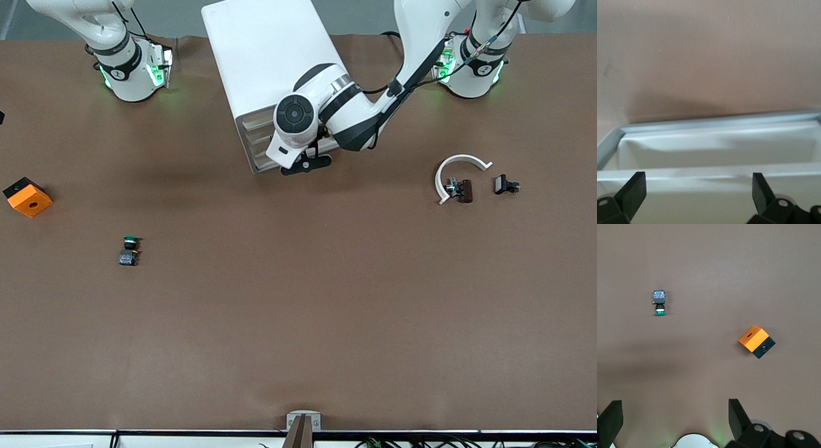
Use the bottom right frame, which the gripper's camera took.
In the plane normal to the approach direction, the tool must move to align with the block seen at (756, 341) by 221 millimetres right and 2 millimetres up.
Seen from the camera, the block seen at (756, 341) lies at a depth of 540 millimetres.
